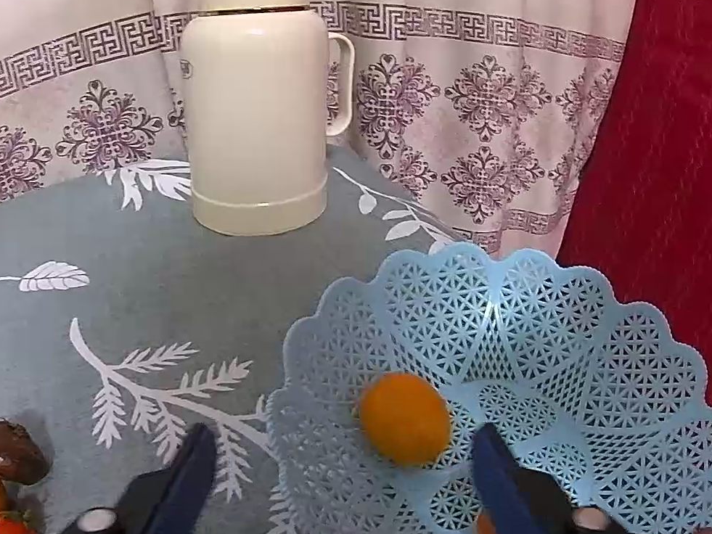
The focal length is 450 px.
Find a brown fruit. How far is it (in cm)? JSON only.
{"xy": [7, 450], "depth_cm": 16.4}
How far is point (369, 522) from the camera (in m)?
0.167
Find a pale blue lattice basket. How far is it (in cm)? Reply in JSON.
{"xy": [599, 292], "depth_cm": 22.8}
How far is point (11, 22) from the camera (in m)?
0.330
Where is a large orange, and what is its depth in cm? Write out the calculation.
Position in the image: (404, 419)
Endpoints: (374, 380), (437, 459)
Span in the image = √((437 − 374)² + (459 − 380)²) = 101 px
Real span ≈ 4.6 cm
Depth = focal length × real span / span in the image = 450 × 4.6 / 101 = 20.5 cm
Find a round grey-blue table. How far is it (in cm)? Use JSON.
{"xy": [54, 350], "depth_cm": 24.9}
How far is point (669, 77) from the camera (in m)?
0.657
